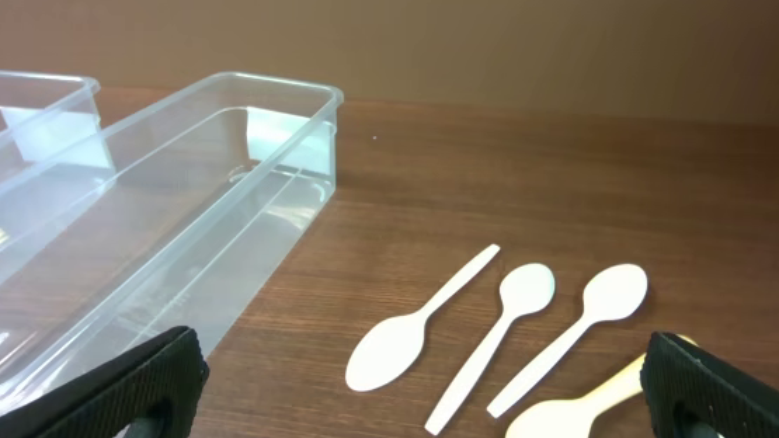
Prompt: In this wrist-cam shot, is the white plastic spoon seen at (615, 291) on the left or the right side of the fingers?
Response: right

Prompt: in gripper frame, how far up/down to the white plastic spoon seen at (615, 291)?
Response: down: 5.6 inches

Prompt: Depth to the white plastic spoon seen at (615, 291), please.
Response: 13.3 inches

